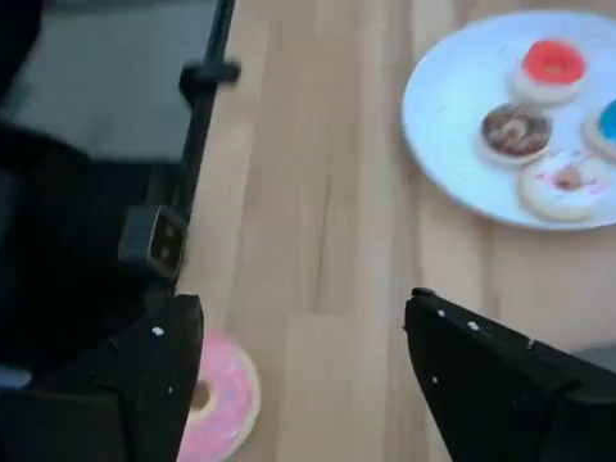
> distance gripper fingertips→the pink-iced donut near (226, 403)?
[a] 3.1 inches
[b] 4.6 inches
[c] 9.9 inches
[d] 6.8 inches
d
> the depth at the chocolate sprinkled donut near (516, 128)?
[a] 2.5 inches
[b] 11.8 inches
[c] 5.4 inches
[d] 25.5 inches
b
> how far sideways is the chocolate sprinkled donut near (516, 128) from the tool tip
[a] 6.8 inches to the left
[b] 6.8 inches to the right
b
> up/down in my cam frame to face the chocolate sprinkled donut near (516, 128)
[a] up
[b] down
a
